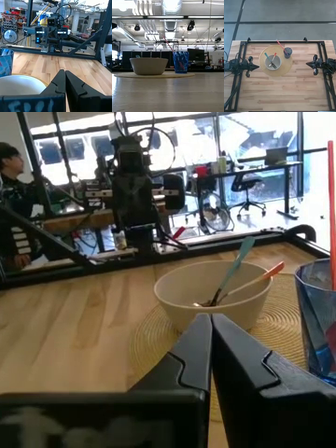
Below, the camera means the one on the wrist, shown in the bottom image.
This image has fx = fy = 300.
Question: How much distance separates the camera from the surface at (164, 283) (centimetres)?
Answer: 46.6 cm

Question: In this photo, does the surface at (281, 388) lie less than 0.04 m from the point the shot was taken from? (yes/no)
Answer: No

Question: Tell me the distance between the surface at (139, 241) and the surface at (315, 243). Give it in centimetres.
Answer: 42.4 cm

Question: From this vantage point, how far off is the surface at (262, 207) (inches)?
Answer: 192.5 in

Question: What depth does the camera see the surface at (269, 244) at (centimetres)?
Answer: 76.8 cm

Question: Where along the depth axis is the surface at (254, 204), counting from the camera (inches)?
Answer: 193.7 in

